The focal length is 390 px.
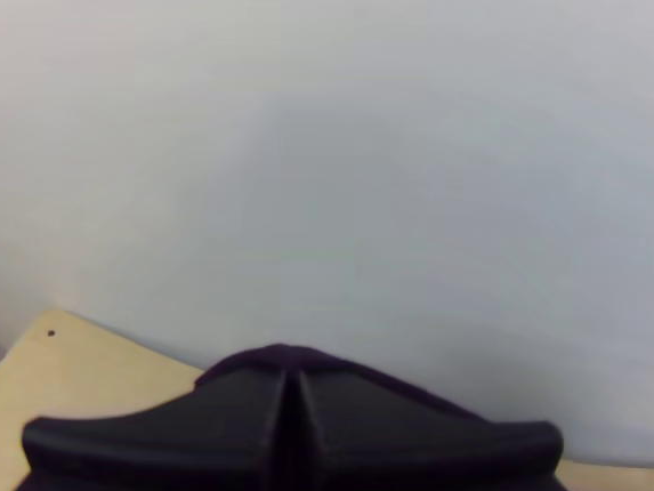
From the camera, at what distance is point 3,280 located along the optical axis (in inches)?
11.08

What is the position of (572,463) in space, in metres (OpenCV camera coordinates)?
(0.205, 0.171, 0.237)

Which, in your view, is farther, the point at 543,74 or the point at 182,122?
the point at 182,122

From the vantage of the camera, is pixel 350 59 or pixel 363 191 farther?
pixel 363 191

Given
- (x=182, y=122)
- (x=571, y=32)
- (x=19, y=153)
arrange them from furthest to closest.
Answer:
1. (x=19, y=153)
2. (x=182, y=122)
3. (x=571, y=32)

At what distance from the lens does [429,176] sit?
0.173 meters

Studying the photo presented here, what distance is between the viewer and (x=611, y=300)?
0.626 feet

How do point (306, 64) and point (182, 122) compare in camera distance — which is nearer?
point (306, 64)

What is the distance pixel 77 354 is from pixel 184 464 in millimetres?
282

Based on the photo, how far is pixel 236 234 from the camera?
20.8cm

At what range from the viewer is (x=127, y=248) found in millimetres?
227

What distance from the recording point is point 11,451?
171 millimetres

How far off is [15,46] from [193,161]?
140 mm

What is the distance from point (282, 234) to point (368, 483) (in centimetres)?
17.1

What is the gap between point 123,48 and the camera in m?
0.154

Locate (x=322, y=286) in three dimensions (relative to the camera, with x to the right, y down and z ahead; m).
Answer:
(-0.002, 0.022, 0.219)

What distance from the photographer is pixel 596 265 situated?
0.181 metres

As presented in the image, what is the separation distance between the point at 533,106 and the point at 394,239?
0.093 meters

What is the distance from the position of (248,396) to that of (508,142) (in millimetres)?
149

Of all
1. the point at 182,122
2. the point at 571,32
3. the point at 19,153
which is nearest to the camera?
the point at 571,32

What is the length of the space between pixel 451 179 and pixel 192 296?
0.170m

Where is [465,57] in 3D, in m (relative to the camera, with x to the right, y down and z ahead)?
(0.057, -0.076, 0.140)

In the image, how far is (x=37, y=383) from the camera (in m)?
0.218
